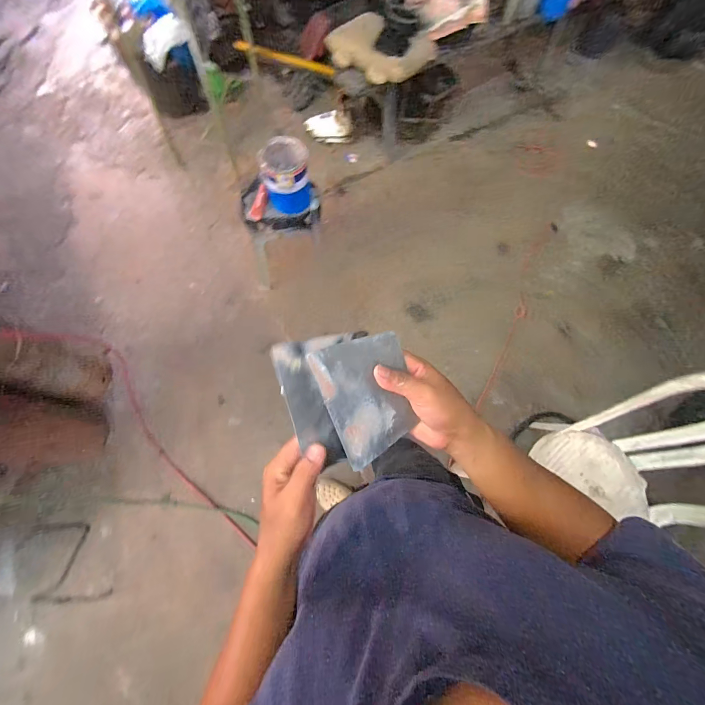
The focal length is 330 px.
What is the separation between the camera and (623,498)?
3.487 ft

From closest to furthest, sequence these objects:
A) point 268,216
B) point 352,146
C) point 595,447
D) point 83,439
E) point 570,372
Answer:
1. point 595,447
2. point 268,216
3. point 83,439
4. point 570,372
5. point 352,146

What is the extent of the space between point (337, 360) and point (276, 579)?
22.5 centimetres

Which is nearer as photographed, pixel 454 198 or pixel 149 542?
pixel 149 542

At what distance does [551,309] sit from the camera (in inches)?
69.21

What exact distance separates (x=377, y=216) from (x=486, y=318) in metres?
0.843

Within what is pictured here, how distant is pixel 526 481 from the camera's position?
0.367 meters

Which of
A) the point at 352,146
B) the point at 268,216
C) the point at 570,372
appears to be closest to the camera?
the point at 268,216

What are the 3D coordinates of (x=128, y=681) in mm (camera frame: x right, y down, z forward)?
(-847, 1242, 1237)

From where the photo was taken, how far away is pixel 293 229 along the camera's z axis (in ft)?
4.565

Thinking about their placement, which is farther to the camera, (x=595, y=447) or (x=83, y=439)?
(x=83, y=439)

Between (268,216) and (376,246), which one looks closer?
(268,216)

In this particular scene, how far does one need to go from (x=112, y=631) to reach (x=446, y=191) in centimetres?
272.8

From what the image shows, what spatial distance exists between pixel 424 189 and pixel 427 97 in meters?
0.471

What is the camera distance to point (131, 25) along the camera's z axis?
1.656 meters

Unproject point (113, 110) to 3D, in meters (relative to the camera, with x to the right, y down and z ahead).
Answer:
(-1.491, -1.509, 2.039)

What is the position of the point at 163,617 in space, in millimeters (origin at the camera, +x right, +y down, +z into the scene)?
(-763, 1072, 1322)

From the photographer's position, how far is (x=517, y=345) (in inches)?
69.61

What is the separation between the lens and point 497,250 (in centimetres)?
180.7

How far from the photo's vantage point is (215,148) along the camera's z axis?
1795 millimetres

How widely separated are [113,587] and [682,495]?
2.256 metres

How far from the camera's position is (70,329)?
1534mm

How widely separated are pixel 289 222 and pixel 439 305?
97.1cm
